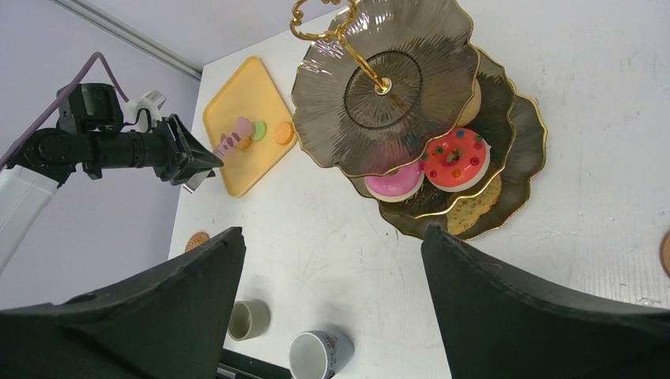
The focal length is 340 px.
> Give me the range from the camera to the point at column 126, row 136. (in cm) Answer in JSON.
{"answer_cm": 51.9}
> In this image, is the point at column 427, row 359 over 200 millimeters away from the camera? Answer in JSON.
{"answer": true}
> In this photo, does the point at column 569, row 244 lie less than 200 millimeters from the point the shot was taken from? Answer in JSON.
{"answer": false}
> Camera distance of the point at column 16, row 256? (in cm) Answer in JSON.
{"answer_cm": 64.7}
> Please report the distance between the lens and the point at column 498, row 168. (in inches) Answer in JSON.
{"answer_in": 13.1}
